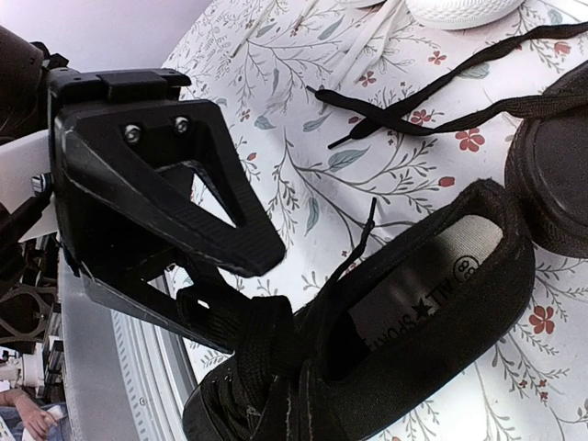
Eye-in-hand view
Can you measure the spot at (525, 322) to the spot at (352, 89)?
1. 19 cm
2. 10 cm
1
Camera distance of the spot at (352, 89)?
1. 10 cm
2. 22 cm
2
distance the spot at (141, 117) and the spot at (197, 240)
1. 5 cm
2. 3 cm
1
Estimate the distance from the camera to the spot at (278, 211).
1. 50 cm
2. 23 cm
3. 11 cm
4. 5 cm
2
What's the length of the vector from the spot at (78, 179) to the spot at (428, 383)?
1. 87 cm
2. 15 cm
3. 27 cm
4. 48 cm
2
